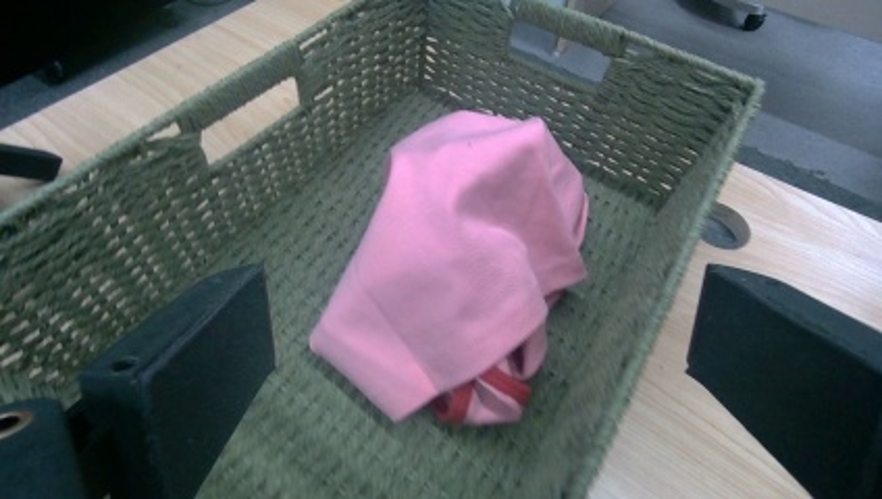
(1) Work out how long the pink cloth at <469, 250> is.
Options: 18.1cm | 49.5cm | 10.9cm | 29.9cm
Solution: 18.1cm
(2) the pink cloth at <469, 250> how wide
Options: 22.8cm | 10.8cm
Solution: 10.8cm
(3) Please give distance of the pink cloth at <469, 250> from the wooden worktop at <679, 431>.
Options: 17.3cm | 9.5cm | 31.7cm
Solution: 17.3cm
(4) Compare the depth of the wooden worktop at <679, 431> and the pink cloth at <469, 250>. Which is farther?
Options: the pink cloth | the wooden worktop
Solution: the wooden worktop
